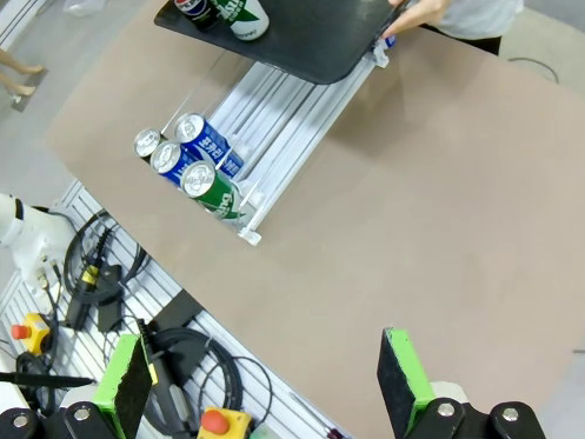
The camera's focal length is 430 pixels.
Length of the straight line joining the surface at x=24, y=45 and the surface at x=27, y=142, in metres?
1.46 m.
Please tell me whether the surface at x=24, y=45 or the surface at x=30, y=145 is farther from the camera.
The surface at x=24, y=45.
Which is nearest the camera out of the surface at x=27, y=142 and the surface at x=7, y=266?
The surface at x=7, y=266.
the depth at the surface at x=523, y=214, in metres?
0.53 m.
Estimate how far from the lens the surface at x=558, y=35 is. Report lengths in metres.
1.51 m.
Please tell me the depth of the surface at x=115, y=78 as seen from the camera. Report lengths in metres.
0.93 m.
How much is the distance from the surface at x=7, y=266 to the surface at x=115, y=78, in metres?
2.03 m.
